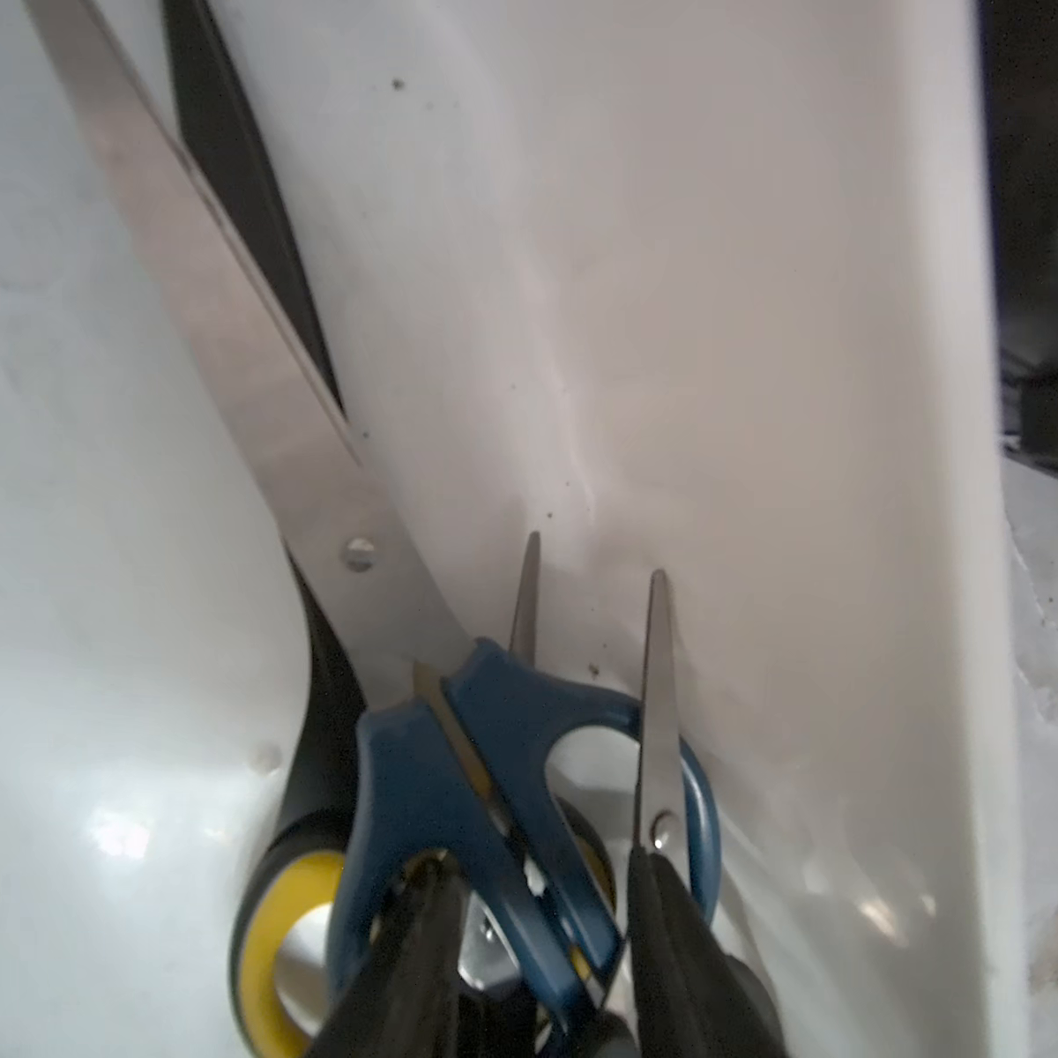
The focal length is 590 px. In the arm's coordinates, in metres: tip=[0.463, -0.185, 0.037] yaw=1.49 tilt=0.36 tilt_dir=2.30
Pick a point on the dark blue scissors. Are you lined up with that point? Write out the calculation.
Dark blue scissors: at (434, 761)
Going straight down, the gripper lands at: (549, 878)
Error right in the image ≈ -0.017 m
Error up in the image ≈ 0.024 m
Image right, in the arm's axes = (cos(yaw), sin(yaw)) = (cos(1.49), sin(1.49)) = (0.081, 0.997)
Image up, in the arm's axes = (-sin(yaw), cos(yaw)) = (-0.997, 0.081)
Move = error right · image right + error up · image up = -0.017 · (0.081, 0.997) + 0.024 · (-0.997, 0.081) = (-0.025, -0.015) m
New position = tip + move = (0.463, -0.185) + (-0.025, -0.015) = (0.438, -0.200) m
Length of the move = √((-0.025)² + (-0.015)²) = 0.029 m
Lined up (within 0.02 m)? 0.029 ≥ 0.02, so no
